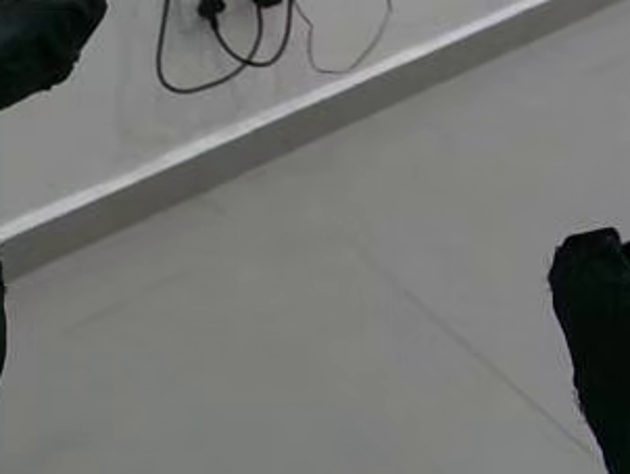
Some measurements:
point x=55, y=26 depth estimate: 20.6 centimetres
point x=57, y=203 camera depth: 106.6 centimetres
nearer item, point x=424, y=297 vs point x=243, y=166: point x=424, y=297
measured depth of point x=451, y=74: 137.0 centimetres
